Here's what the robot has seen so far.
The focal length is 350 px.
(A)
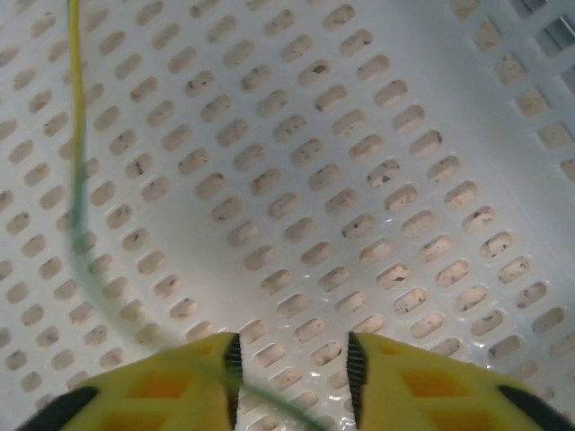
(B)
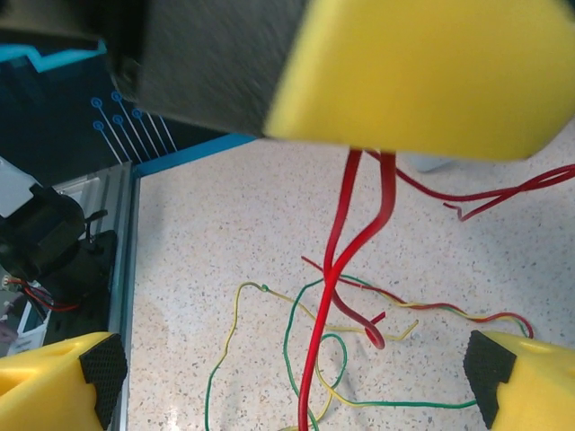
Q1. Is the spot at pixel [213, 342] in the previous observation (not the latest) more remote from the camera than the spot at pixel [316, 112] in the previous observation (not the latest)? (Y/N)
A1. N

